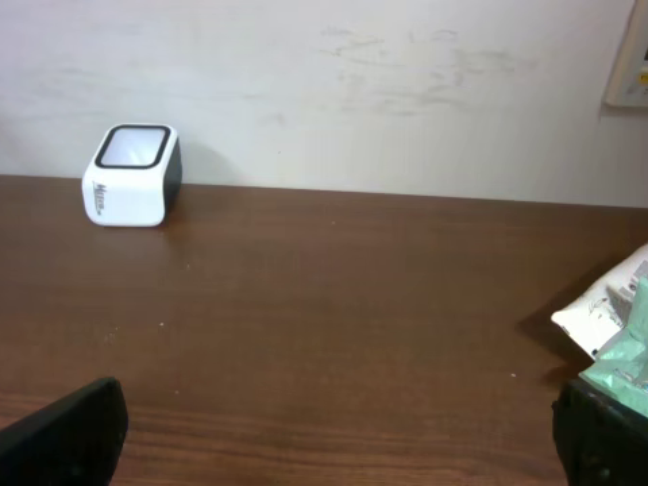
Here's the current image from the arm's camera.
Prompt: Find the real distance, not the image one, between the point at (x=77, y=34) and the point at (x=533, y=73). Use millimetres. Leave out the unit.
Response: 567

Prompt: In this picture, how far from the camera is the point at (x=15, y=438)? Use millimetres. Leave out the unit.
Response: 68

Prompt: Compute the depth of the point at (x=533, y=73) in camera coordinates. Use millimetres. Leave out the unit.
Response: 534

